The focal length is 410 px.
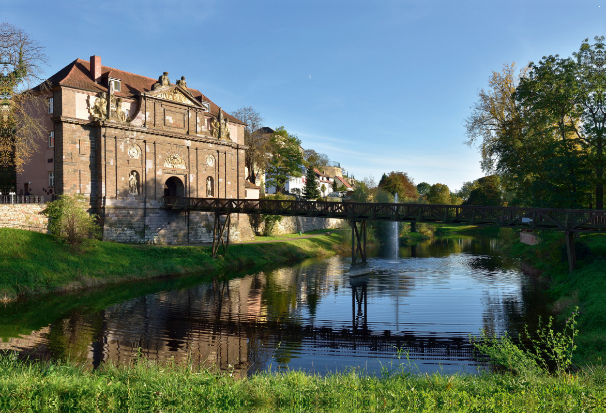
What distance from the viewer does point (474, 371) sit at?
11.2 m

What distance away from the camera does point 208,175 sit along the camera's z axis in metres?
38.3

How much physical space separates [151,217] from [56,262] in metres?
10.4

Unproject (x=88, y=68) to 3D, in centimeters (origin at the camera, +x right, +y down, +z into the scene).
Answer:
(-1728, -1112, 3293)

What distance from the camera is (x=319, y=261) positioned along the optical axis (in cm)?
3602

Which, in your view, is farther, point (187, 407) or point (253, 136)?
point (253, 136)

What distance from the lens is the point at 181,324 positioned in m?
16.2

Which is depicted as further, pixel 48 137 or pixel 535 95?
pixel 48 137

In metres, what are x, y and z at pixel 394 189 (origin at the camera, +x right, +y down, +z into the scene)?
(15.19, -2.87, 67.95)

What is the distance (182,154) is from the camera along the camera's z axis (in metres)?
35.8

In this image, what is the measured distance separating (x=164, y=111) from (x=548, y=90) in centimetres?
2805

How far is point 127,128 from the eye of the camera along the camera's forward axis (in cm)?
3142

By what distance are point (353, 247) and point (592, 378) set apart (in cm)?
1935

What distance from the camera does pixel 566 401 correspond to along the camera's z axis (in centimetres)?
760

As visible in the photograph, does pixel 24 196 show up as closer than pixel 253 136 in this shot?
Yes

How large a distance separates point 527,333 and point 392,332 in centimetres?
449

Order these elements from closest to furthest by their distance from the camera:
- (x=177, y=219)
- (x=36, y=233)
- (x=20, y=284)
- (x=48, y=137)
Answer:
(x=20, y=284) → (x=36, y=233) → (x=48, y=137) → (x=177, y=219)

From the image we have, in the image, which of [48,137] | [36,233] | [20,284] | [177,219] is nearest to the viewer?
[20,284]

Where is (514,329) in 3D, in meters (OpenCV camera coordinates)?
(7.72, 4.51, 15.03)

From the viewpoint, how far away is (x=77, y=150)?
29366 mm

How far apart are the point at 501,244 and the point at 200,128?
35281mm

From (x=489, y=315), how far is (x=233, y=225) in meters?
26.4

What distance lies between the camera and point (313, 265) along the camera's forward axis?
33.2 meters
